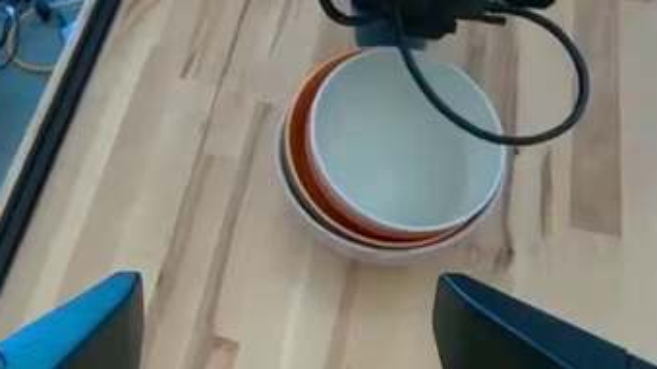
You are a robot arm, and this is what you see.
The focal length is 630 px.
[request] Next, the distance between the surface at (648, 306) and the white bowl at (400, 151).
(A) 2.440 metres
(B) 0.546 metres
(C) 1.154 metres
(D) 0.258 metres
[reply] D
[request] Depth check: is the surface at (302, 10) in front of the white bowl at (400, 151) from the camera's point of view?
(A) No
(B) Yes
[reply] A
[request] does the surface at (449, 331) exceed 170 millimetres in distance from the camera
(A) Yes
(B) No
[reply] B
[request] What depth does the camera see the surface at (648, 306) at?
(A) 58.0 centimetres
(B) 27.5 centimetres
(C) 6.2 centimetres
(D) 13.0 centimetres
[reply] A
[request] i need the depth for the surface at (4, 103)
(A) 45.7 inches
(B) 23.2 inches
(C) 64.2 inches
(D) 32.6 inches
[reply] C
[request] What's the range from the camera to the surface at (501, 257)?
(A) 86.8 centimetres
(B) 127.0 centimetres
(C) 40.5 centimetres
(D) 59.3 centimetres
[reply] D
